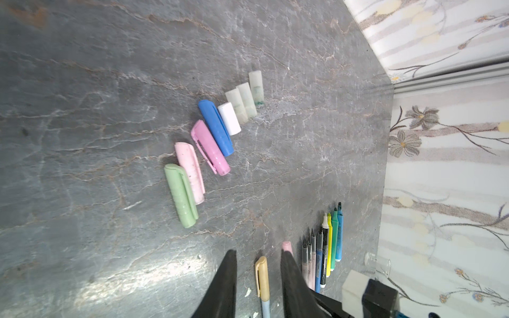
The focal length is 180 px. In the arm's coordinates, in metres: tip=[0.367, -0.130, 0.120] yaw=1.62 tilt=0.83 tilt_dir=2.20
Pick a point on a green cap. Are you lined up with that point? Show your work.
Green cap: pixel (181, 195)
Where the gripper would land, going straight down: (187, 212)
Gap right in the picture ≈ -0.005 m
Gap up in the picture ≈ 0.015 m
Picture right, in the arm's axes = (cos(yaw), sin(yaw)) = (cos(1.62), sin(1.62)) = (-0.049, 0.999)
Picture up, in the arm's axes = (-sin(yaw), cos(yaw)) = (-0.999, -0.049)
Move = gap right * picture right + gap up * picture up = -0.005 * (-0.049, 0.999) + 0.015 * (-0.999, -0.049) = (-0.015, -0.006) m
Target = tip + move = (0.367, -0.130) + (-0.015, -0.006) = (0.352, -0.136) m
Distance to move = sqrt((-0.015)^2 + (-0.006)^2) = 0.016 m
Lined up (within 0.02 m)? 0.016 < 0.02, so yes
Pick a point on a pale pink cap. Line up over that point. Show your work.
Pale pink cap: pixel (190, 172)
Where the gripper would land, going straight down: (187, 212)
Gap right in the picture ≈ 0.004 m
Gap up in the picture ≈ 0.034 m
Picture right, in the arm's axes = (cos(yaw), sin(yaw)) = (cos(1.62), sin(1.62)) = (-0.049, 0.999)
Picture up, in the arm's axes = (-sin(yaw), cos(yaw)) = (-0.999, -0.049)
Move = gap right * picture right + gap up * picture up = 0.004 * (-0.049, 0.999) + 0.034 * (-0.999, -0.049) = (-0.034, 0.002) m
Target = tip + move = (0.367, -0.130) + (-0.034, 0.002) = (0.333, -0.128) m
Distance to move = sqrt((-0.034)^2 + 0.002^2) = 0.034 m
Lined up to begin with (within 0.02 m)? 0.034 >= 0.02, so no
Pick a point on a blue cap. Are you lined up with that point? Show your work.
Blue cap: pixel (215, 126)
Where the gripper would land, going straight down: (187, 212)
Gap right in the picture ≈ 0.030 m
Gap up in the picture ≈ 0.076 m
Picture right, in the arm's axes = (cos(yaw), sin(yaw)) = (cos(1.62), sin(1.62)) = (-0.049, 0.999)
Picture up, in the arm's axes = (-sin(yaw), cos(yaw)) = (-0.999, -0.049)
Move = gap right * picture right + gap up * picture up = 0.030 * (-0.049, 0.999) + 0.076 * (-0.999, -0.049) = (-0.077, 0.026) m
Target = tip + move = (0.367, -0.130) + (-0.077, 0.026) = (0.290, -0.104) m
Distance to move = sqrt((-0.077)^2 + 0.026^2) = 0.081 m
Lined up (within 0.02 m)? 0.081 >= 0.02, so no
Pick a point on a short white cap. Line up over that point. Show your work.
Short white cap: pixel (230, 118)
Where the gripper would land, going straight down: (187, 212)
Gap right in the picture ≈ 0.045 m
Gap up in the picture ≈ 0.085 m
Picture right, in the arm's axes = (cos(yaw), sin(yaw)) = (cos(1.62), sin(1.62)) = (-0.049, 0.999)
Picture up, in the arm's axes = (-sin(yaw), cos(yaw)) = (-0.999, -0.049)
Move = gap right * picture right + gap up * picture up = 0.045 * (-0.049, 0.999) + 0.085 * (-0.999, -0.049) = (-0.087, 0.041) m
Target = tip + move = (0.367, -0.130) + (-0.087, 0.041) = (0.280, -0.089) m
Distance to move = sqrt((-0.087)^2 + 0.041^2) = 0.096 m
Lined up to begin with (within 0.02 m)? 0.096 >= 0.02, so no
